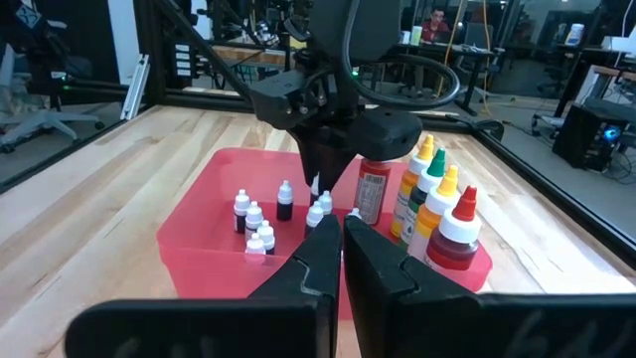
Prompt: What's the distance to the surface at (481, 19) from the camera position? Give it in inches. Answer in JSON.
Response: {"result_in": 131.5}

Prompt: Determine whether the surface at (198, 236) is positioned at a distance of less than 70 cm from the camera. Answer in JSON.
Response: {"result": true}

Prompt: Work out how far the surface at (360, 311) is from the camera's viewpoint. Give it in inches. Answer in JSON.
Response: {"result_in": 3.3}

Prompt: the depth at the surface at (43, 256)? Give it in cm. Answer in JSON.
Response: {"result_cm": 29.6}

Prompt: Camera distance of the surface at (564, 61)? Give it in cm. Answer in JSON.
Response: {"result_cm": 366.6}

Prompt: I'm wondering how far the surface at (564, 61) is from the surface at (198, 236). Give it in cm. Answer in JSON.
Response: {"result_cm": 467.3}

